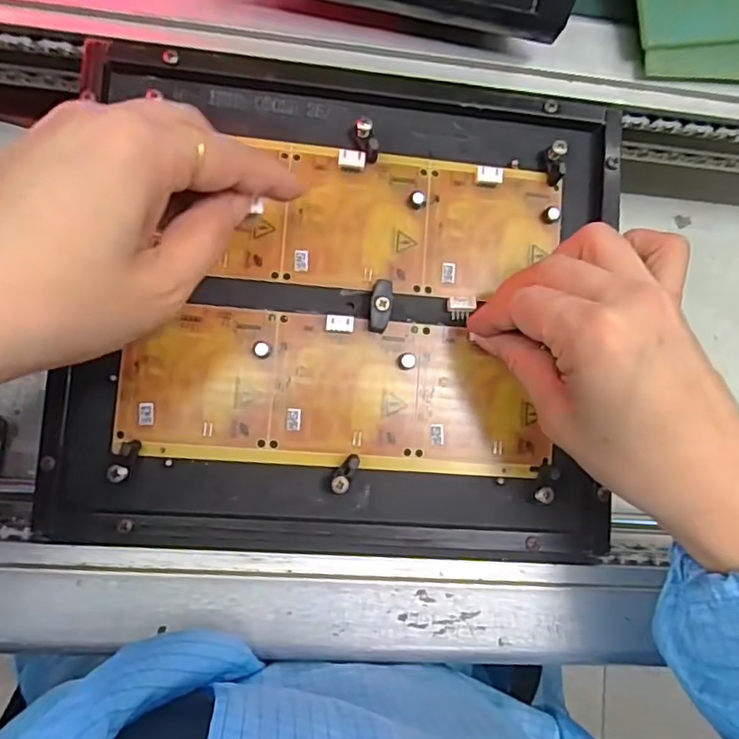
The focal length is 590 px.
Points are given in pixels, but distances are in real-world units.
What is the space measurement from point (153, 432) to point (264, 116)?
16.5 cm

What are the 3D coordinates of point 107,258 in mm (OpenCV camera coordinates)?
(-76, -32, 173)

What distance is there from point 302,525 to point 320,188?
0.547ft

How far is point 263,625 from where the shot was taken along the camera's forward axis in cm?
27.4

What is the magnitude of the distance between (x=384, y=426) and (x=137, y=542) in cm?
12.6

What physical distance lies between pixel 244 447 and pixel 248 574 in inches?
2.33

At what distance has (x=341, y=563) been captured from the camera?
28.3 centimetres

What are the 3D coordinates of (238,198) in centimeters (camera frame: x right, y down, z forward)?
(-4.9, -6.5, 22.4)

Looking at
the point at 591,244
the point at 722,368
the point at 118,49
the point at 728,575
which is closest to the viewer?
the point at 728,575

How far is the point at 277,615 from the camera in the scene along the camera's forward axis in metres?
0.275

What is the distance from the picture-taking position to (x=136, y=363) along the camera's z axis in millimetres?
283

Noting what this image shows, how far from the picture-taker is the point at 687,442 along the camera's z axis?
8.39 inches

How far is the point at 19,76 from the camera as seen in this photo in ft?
1.051

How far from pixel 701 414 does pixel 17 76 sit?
1.218 ft

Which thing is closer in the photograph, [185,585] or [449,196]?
[185,585]

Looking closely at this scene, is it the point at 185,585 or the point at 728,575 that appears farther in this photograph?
the point at 185,585

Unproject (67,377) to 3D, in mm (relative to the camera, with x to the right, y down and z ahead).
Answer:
(-138, 4, 272)

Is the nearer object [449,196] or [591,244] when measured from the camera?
[591,244]

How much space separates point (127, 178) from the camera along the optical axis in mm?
170

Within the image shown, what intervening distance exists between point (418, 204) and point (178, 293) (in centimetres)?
14.9

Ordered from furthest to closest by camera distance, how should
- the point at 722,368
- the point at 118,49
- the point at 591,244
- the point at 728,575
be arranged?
the point at 722,368 > the point at 118,49 > the point at 591,244 > the point at 728,575

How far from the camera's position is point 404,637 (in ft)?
0.920

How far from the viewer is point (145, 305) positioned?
0.613ft
